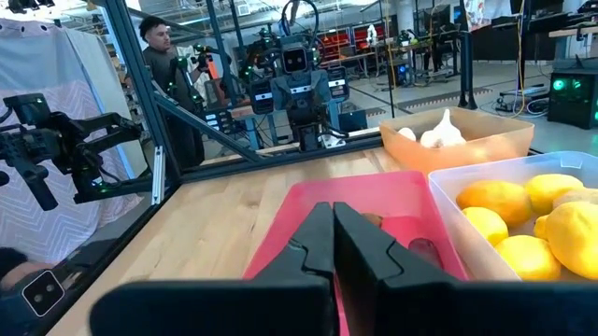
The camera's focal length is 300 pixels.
Is the surface at (428, 99) more in the foreground than the surface at (298, 147)?
A) Yes
B) No
B
How much distance separates the camera from the surface at (323, 227)?
0.3 feet.
Of the surface at (36, 180) and the surface at (42, 237), which lies nearer to the camera?
A) the surface at (42, 237)
B) the surface at (36, 180)
B
Determine whether the surface at (521, 71) is positioned at a distance of less than 20 feet from the camera.
A) No
B) Yes
B
